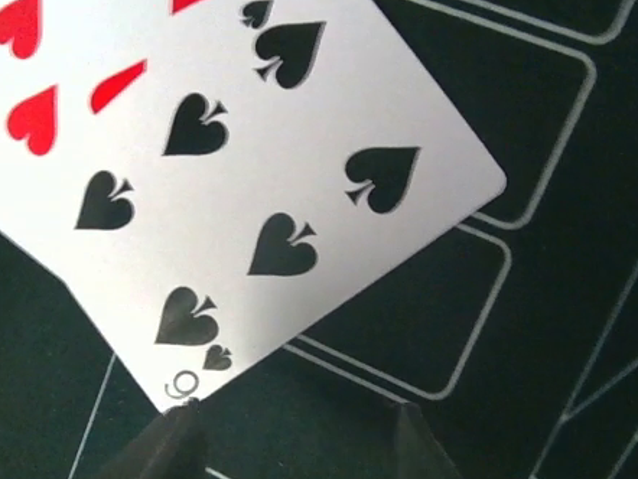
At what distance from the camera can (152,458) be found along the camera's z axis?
0.228ft

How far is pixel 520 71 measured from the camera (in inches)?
4.07

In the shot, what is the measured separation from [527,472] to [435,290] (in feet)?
0.12

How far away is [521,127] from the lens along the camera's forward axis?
4.09 inches

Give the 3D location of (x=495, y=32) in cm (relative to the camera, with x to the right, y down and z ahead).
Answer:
(3.2, -3.7, 10.4)

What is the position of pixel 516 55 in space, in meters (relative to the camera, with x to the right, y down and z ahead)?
(0.035, -0.033, 0.103)

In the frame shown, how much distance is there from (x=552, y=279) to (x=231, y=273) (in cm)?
6.1

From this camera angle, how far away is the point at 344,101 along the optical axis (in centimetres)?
10.8

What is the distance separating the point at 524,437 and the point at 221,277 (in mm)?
66

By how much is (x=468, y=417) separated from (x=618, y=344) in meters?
0.03

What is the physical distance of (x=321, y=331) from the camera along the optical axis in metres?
0.11

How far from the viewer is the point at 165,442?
0.244 ft

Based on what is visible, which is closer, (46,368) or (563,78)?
(563,78)

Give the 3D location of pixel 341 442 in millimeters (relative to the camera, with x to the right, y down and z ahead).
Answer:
(4, 41, 113)

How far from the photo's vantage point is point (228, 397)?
0.12 meters

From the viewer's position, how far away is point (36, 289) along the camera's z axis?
123mm

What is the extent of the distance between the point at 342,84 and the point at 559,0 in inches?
1.60

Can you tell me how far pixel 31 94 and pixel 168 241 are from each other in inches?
1.78

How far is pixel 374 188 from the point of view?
10.8 cm
